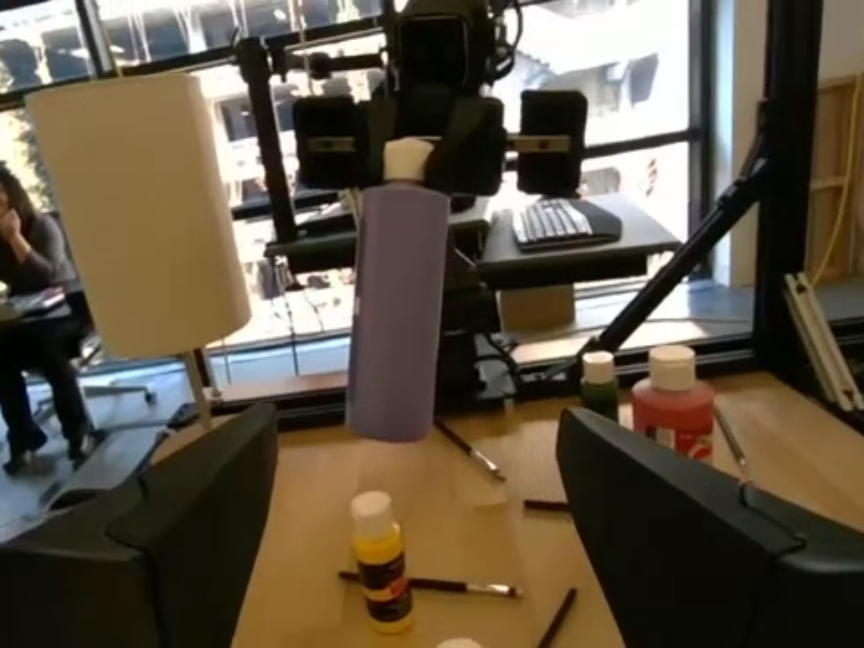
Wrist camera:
1. Quick check: is the lilac bottle too wide for fingers that open to 6.6 cm? Write 1 for yes and 0 for no.
0
2. What displacement of the white cap near (369, 506), in camera-frame left/right, up/down and forward/back, would make it coincide with the lilac bottle near (402, 242)? Give it in centimeters.
1.6 cm right, 16.5 cm up and 8.1 cm back
